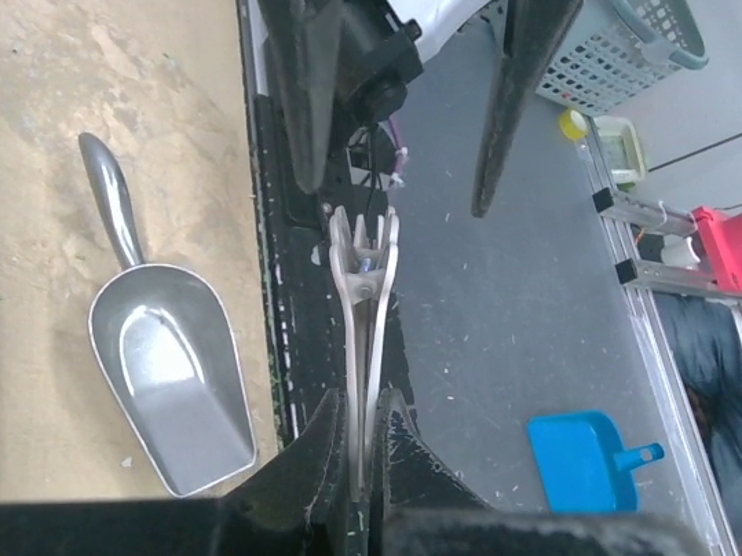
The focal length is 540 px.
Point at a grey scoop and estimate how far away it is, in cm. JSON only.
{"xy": [161, 339], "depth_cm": 35.0}
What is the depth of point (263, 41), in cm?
50.0
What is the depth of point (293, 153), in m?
0.154
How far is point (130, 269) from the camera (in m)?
0.317
